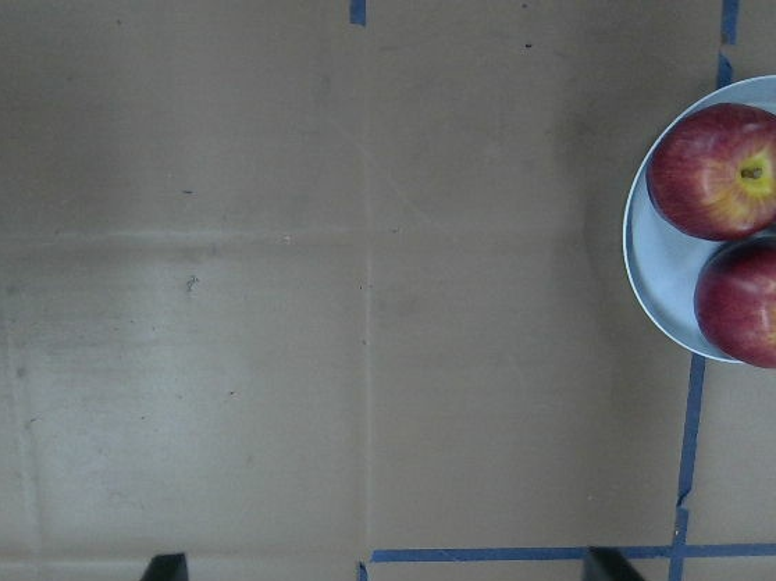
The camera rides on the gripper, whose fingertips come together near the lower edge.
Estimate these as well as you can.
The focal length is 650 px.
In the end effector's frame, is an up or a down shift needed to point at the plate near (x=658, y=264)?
Up.
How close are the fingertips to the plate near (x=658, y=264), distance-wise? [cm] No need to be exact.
36 centimetres.
